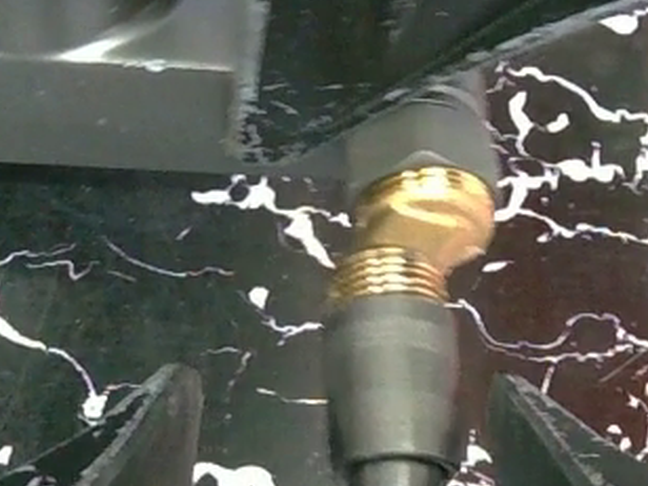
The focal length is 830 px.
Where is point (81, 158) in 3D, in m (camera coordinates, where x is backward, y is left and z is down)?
(-0.172, 0.050, -0.017)

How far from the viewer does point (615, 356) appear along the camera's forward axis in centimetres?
32.3

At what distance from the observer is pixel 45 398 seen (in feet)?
0.704

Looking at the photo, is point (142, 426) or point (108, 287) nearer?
point (142, 426)

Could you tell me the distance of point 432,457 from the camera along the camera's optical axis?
0.123 meters

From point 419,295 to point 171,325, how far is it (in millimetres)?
115

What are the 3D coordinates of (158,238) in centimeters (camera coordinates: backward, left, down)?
(-23.6, 4.7, -0.1)

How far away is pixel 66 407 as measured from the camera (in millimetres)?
216

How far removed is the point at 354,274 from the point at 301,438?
0.122 meters

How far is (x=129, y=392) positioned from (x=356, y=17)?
0.135 meters

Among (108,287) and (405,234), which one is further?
(108,287)

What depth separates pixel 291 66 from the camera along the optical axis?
0.454 ft

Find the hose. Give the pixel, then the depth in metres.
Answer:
[396, 375], 0.128 metres

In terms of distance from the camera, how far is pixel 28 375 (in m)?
0.213

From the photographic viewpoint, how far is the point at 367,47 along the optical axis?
0.446 feet

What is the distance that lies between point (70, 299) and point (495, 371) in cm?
15.0

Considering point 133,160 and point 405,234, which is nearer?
point 405,234

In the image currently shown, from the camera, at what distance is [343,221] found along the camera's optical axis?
26.8cm
